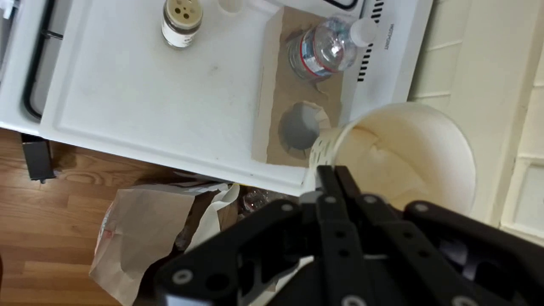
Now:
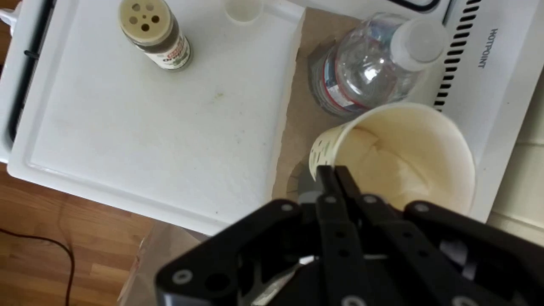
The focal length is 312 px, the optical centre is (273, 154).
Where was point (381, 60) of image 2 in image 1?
[342, 41]
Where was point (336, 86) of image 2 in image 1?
[313, 58]
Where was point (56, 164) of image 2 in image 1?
[84, 126]
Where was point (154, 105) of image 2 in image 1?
[165, 76]
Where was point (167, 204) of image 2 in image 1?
[179, 154]
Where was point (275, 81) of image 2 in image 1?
[254, 58]
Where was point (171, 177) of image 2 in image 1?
[180, 133]
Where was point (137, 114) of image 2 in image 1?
[151, 83]
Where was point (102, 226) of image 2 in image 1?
[36, 220]
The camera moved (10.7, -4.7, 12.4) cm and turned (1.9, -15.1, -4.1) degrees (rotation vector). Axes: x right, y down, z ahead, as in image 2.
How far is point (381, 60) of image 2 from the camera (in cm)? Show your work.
Match in image 1: (342, 41)
Lens distortion: small
Without the rotation = (342, 41) rotated by (-1.9, 15.1, 4.1) degrees = (443, 50)
Shift in x = 443 - 381 = 62 px
Pixels from centre = 443 - 273 = 170 px
Depth = (focal length × move right - pixels from centre × move ahead) / shift = (312 × 10.7 - 170 × 12.4) / 62 = (3338.4 - 2108) / 62 = 1230.4 / 62 = 19.8 cm
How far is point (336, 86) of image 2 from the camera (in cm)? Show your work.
Match in image 1: (313, 58)
Lens distortion: small
Without the rotation = (313, 58) rotated by (-1.9, 15.1, 4.1) degrees = (408, 69)
Shift in x = 408 - 336 = 72 px
Pixels from centre = 408 - 273 = 135 px
Depth = (focal length × move right - pixels from centre × move ahead) / shift = (312 × 10.7 - 135 × 12.4) / 72 = (3338.4 - 1674) / 72 = 1664.4 / 72 = 23.1 cm
